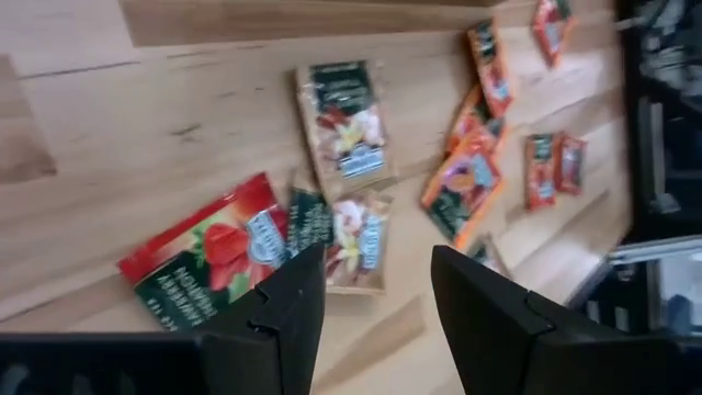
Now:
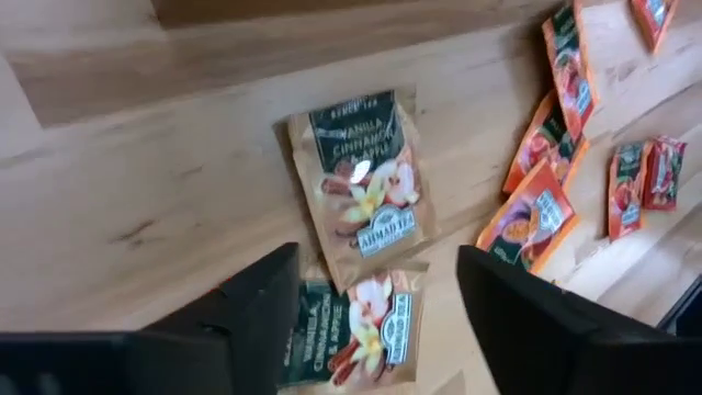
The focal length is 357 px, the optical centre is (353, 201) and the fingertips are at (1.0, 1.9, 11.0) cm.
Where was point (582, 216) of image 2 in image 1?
[508, 184]
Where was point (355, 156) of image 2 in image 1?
[339, 103]
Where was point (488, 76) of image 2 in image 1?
[432, 65]
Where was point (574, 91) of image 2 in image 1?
[494, 85]
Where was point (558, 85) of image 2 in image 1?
[483, 79]
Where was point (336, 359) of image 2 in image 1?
[326, 254]
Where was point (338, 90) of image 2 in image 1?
[326, 56]
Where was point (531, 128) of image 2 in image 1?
[465, 108]
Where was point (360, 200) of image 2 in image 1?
[343, 135]
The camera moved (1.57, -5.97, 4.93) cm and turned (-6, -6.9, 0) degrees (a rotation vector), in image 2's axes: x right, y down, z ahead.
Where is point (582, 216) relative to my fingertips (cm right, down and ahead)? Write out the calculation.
In image 1: (508, 184)
Lens distortion: small
Corrected for the turn = (508, 184) rotated by (6, 6.9, 0) degrees = (564, 144)
Disparity in y = 144 - 216 = -72 px
Pixels from centre = 144 - 201 = -57 px
Depth = (focal length × move down - pixels from centre × move ahead) / disparity = (357 × (-5.97) - (-57) × 4.93) / (-72) = (-2131.29 - (-281.01)) / (-72) = -1850.28 / (-72) = 25.7 cm
Right of the camera ≈ 16.7 cm
Down from the camera ≈ 1.1 cm
Offset = (right, down, depth) - fingertips = (16.7, 1.1, 25.7) - (1.0, 1.9, 11.0) = (15.7, -0.8, 14.7) cm
Would closing now pinch that exact spot? no
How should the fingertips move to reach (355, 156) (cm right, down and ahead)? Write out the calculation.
In image 1: (339, 103)
Lens distortion: small
Corrected for the turn = (339, 103) rotated by (6, 6.9, 0) degrees = (382, 61)
Disparity in y = 61 - 156 = -95 px
Pixels from centre = 61 - 201 = -140 px
Depth = (focal length × move down - pixels from centre × move ahead) / disparity = (357 × (-5.97) - (-140) × 4.93) / (-95) = (-2131.29 - (-690.2)) / (-95) = -1441.09 / (-95) = 15.2 cm
Right of the camera = (x - centre x) × depth / focal length = (355 - 353) × 15.2 / 357 = 0.1 cm
Down from the camera = (y - centre y) × depth / focal length = (156 - 201) × 15.2 / 357 = -1.9 cm
Offset = (right, down, depth) - fingertips = (0.1, -1.9, 15.2) - (1.0, 1.9, 11.0) = (-0.9, -3.8, 4.2) cm
Would closing now pinch that exact spot? no
